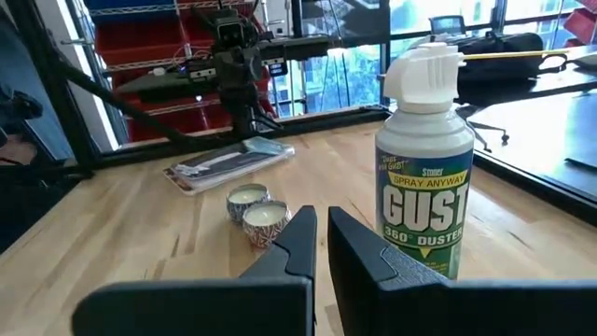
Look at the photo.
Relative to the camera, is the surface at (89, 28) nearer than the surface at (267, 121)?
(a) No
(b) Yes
(a) No
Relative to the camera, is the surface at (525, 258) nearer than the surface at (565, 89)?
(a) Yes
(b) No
(a) Yes
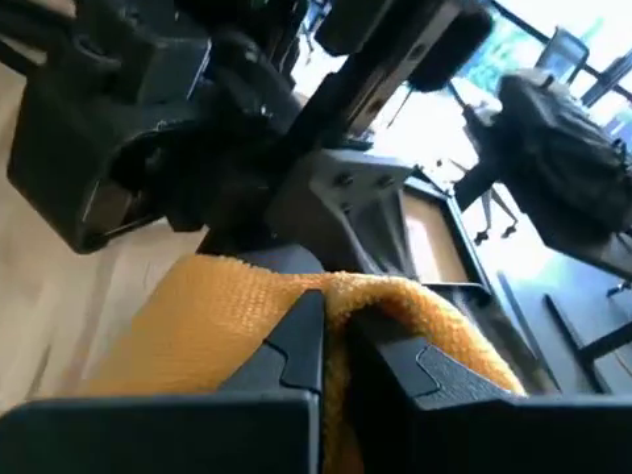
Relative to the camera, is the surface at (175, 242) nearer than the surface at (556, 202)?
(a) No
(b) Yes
(b) Yes
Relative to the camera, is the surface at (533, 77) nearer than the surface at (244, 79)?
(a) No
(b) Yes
(a) No
